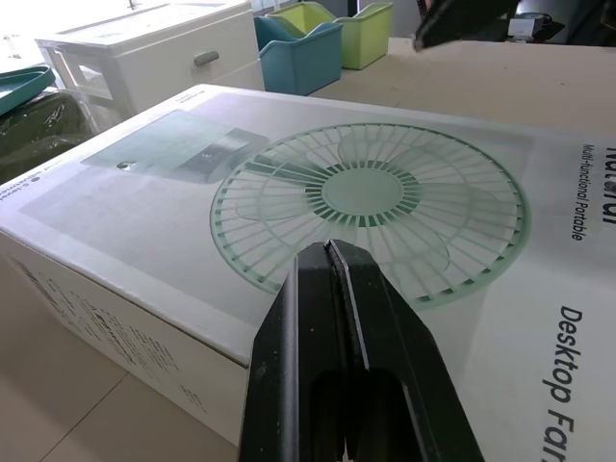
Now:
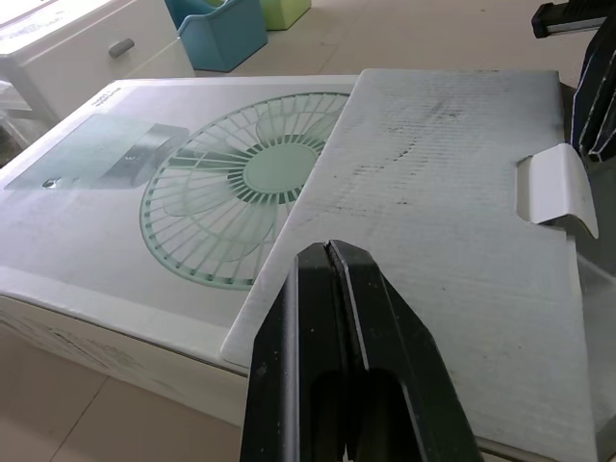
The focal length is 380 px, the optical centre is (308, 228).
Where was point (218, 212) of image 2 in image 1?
[293, 223]
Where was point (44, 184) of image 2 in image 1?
[119, 165]
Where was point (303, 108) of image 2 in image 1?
[388, 137]
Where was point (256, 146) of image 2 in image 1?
[337, 166]
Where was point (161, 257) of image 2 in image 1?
[228, 257]
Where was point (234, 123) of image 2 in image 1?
[315, 140]
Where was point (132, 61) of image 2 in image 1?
[213, 72]
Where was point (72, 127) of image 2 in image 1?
[153, 118]
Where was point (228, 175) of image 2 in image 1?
[306, 189]
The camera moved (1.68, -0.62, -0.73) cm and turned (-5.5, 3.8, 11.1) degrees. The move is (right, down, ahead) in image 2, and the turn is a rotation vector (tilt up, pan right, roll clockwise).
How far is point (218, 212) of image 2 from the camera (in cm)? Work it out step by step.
Match in image 1: (293, 223)
Lens distortion: small
Corrected for the turn = (293, 223) rotated by (5.5, -3.8, -11.1) degrees = (263, 192)
Shift in x = 263 − 218 = 45 px
Pixels from centre = 263 − 308 = -45 px
Depth = (focal length × move right − pixels from centre × move ahead) ÷ shift = (380 × 1.68 − (-45) × (-0.73)) ÷ 45 = (638.4 − 32.85) ÷ 45 = 605.55 ÷ 45 = 13.5 cm
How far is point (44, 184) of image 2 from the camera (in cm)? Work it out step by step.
Match in image 1: (119, 165)
Lens distortion: small
Corrected for the turn = (119, 165) rotated by (5.5, -3.8, -11.1) degrees = (70, 166)
Shift in x = 70 − 44 = 26 px
Pixels from centre = 70 − 308 = -238 px
Depth = (focal length × move right − pixels from centre × move ahead) ÷ shift = (380 × 1.68 − (-238) × (-0.73)) ÷ 26 = (638.4 − 173.74) ÷ 26 = 464.66 ÷ 26 = 17.9 cm
